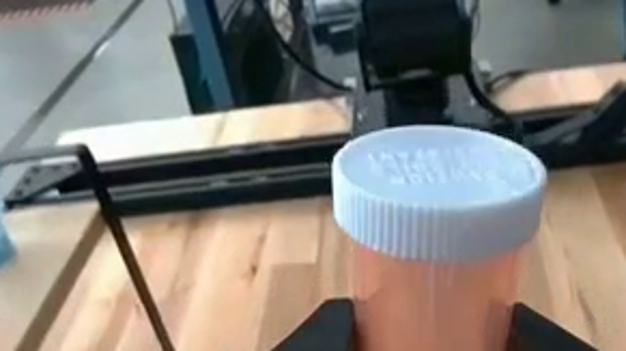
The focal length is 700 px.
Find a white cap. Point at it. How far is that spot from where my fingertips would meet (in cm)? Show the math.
Where the fingertips would meet: pixel (436, 336), depth ≈ 11.0 cm
White cap: pixel (437, 184), depth ≈ 9.1 cm
Ahead = object depth − fingertip depth = 9.1 − 11.0 = -1.9 cm
Right of the fingertips ≈ -0.2 cm
Down from the fingertips ≈ -2.3 cm
Distance = √(ahead² + right² + down²) = √((-1.9)² + (-0.2)² + (-2.3)²) = 3.0 cm
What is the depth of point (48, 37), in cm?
367.2
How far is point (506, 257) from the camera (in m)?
0.093
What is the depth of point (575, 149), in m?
0.569
